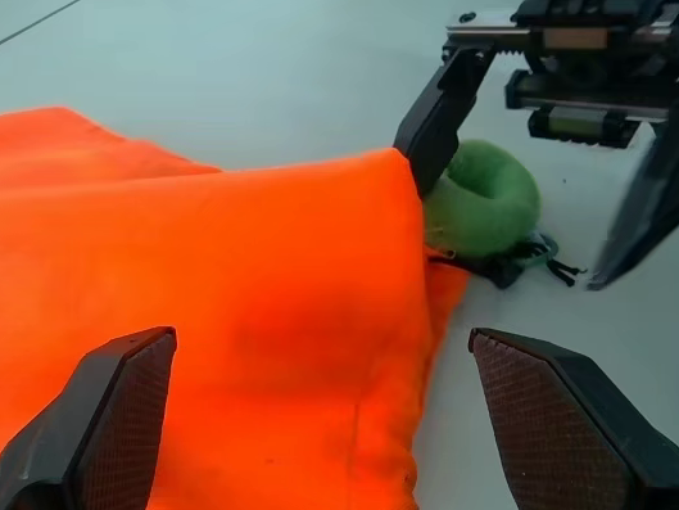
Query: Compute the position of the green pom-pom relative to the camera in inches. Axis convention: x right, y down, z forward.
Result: [3.2, -1.5, 7.7]
